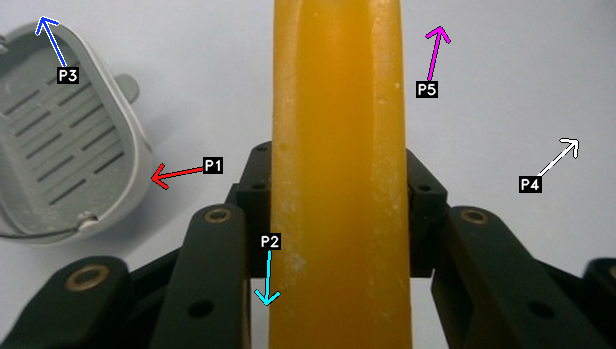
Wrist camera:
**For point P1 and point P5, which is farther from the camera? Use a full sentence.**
Of point P1 and point P5, the one with the larger depth is point P5.

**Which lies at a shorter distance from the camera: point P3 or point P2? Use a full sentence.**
Of the two, point P3 and point P2, the one nearest the camera is point P2.

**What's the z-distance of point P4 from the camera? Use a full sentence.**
The z-distance from the camera to point P4 is 26.3 cm.

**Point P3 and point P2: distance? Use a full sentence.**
As the crow flies, point P3 to point P2 is 26.7 cm.

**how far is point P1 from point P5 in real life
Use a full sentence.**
Point P1 lies at a distance from point P5 of about 26.6 cm.

